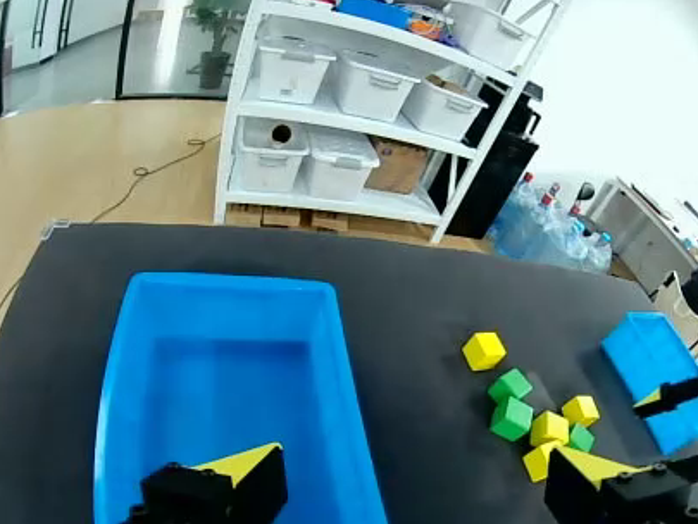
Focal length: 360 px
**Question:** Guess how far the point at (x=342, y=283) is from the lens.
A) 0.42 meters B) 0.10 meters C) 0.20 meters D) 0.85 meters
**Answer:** A

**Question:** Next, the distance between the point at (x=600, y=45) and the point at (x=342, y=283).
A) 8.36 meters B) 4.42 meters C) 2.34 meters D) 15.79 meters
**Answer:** C

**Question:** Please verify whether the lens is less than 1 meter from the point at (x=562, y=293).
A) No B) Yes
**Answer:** B

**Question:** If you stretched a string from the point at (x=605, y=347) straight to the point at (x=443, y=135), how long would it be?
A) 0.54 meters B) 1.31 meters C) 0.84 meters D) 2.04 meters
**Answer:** B

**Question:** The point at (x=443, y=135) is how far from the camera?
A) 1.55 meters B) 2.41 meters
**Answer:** A

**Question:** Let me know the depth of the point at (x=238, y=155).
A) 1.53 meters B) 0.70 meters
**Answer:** A

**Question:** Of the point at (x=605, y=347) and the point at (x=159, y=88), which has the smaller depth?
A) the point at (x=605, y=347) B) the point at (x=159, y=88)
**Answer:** A

